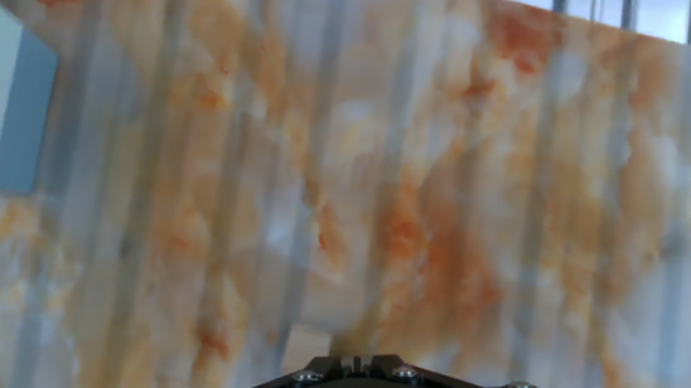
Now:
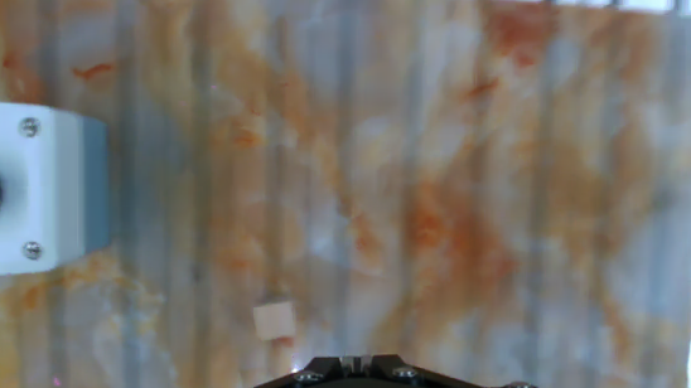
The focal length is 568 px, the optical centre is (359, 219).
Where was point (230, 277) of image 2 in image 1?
[162, 257]
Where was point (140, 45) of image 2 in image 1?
out of view
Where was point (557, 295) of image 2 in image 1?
[546, 339]
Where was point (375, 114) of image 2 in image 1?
[359, 98]
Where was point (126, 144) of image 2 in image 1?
[74, 85]
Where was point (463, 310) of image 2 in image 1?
[433, 340]
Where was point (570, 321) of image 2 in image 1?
[559, 375]
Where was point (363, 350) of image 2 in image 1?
hidden
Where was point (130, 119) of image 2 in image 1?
[85, 58]
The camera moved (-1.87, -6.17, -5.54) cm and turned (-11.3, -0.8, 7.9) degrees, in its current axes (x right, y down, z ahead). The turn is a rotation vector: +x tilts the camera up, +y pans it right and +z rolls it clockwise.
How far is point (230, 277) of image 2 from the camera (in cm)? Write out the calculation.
In image 1: (162, 257)
Lens distortion: small
Without the rotation = (162, 257) rotated by (11.3, 0.8, -7.9) degrees = (170, 171)
Disparity in y = 171 - 277 = -106 px
Pixels from centre = 171 - 219 = -48 px
Depth = (focal length × move down - pixels from centre × move ahead) / disparity = (568 × (-6.17) - (-48) × (-5.54)) / (-106) = (-3504.56 - 265.92) / (-106) = -3770.48 / (-106) = 35.6 cm
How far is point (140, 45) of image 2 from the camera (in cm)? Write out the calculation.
In image 1: out of view, so can't triangulate
Depth by eye ≈ 33.0 cm
